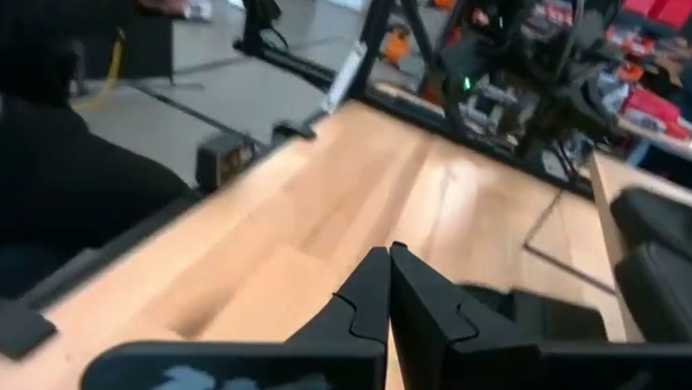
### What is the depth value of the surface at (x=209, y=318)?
I'd estimate 28.3 centimetres.

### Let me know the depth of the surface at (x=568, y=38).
43.1 centimetres or so.

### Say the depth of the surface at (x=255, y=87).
Roughly 269.0 centimetres from the viewpoint.

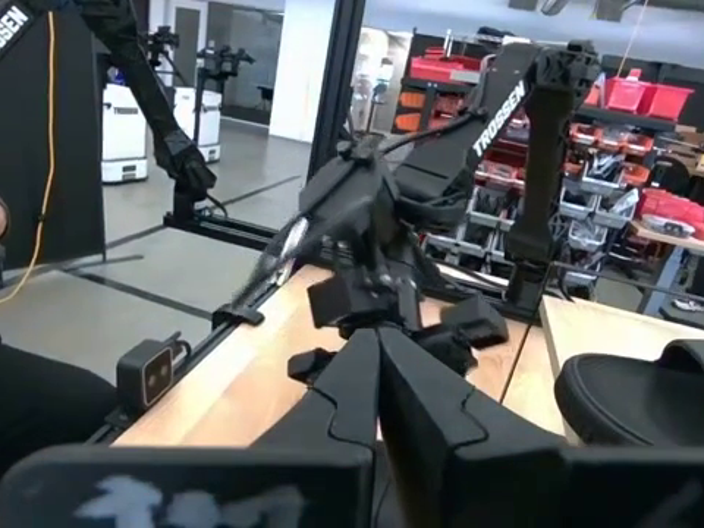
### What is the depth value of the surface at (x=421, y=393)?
I'd estimate 7.2 centimetres.

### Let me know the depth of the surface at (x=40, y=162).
194.9 centimetres or so.

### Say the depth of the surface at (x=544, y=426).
Roughly 49.7 centimetres from the viewpoint.

